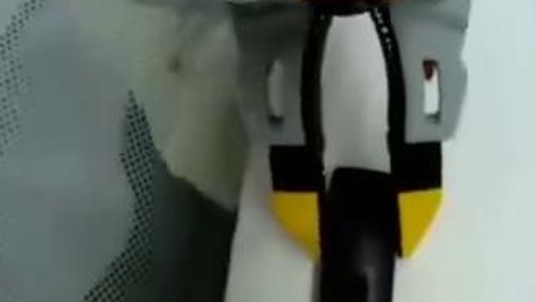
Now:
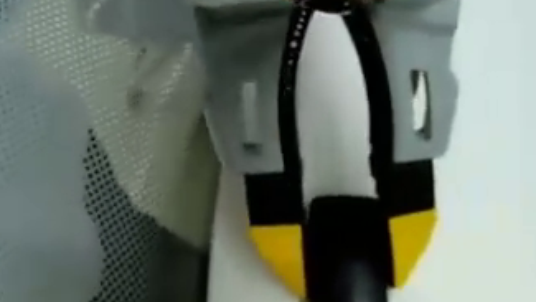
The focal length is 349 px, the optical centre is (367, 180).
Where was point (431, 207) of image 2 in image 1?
[438, 186]
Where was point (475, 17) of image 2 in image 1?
[506, 7]
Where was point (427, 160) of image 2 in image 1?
[437, 143]
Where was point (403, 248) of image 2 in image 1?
[410, 222]
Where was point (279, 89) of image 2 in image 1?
[302, 71]
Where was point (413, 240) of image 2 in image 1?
[419, 215]
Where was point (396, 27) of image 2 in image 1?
[411, 19]
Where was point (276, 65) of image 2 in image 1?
[300, 46]
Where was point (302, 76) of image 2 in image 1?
[328, 56]
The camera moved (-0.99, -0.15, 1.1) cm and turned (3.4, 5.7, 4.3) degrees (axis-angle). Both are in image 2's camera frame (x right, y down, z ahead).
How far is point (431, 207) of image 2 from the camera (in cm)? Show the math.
Same point in image 1: (438, 186)
Lens distortion: small
Without the rotation = (438, 186) rotated by (-3.4, -5.7, -4.3) degrees = (404, 203)
Disparity in x = 404 - 431 = -27 px
Pixels from centre = 404 - 367 = 37 px
Depth = (focal length · move right - pixels from centre · move ahead) / disparity = (349 · (-0.99) - 37 · 1.1) / (-27) = (-345.51 - 40.7) / (-27) = -386.21 / (-27) = 14.3 cm
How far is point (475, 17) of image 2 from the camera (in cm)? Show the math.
Same point in image 1: (506, 7)
Lens distortion: too large to triangulate
Depth by eye ≈ 25.9 cm
